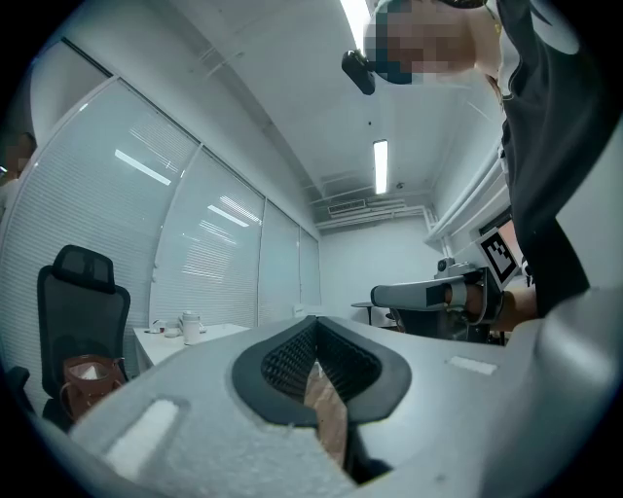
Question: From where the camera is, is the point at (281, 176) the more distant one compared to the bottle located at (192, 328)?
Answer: Yes.

